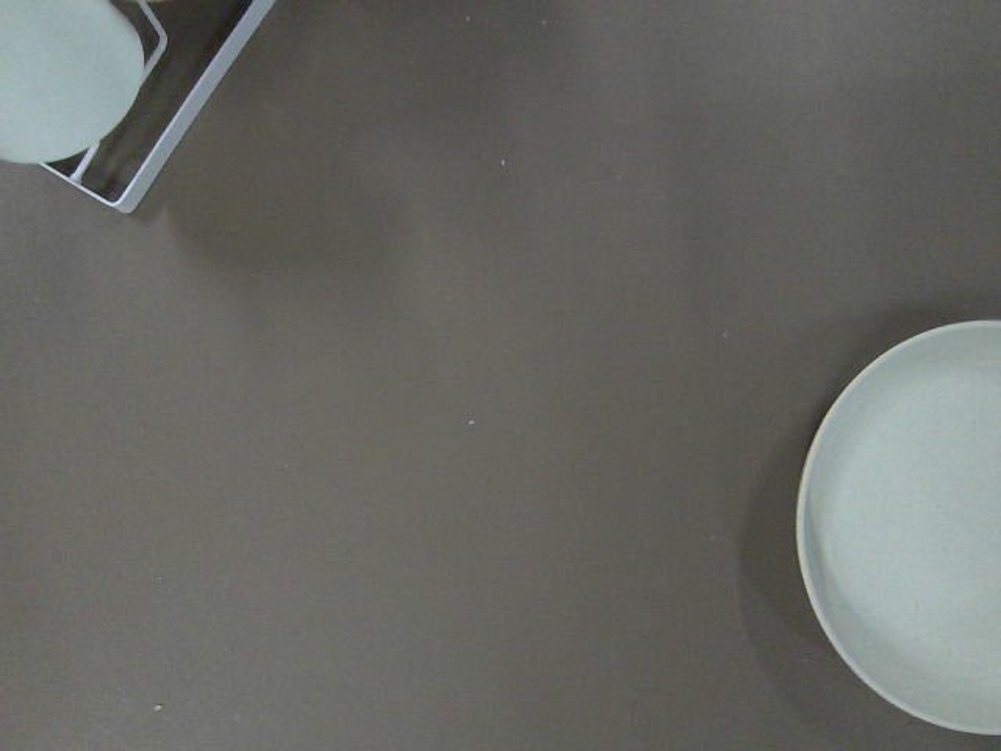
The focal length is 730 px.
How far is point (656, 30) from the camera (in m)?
0.36
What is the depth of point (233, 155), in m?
0.35
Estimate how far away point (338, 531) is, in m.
0.35
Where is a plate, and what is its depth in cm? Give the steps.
Pixel: (922, 524)
Opposite edges: (898, 344), (898, 707)
Size in the image = 707 - 344 = 363 px
True size: about 17.8 cm
Distance = focal length * true size / size in the image = 730 * 17.8 / 363 = 35.8 cm
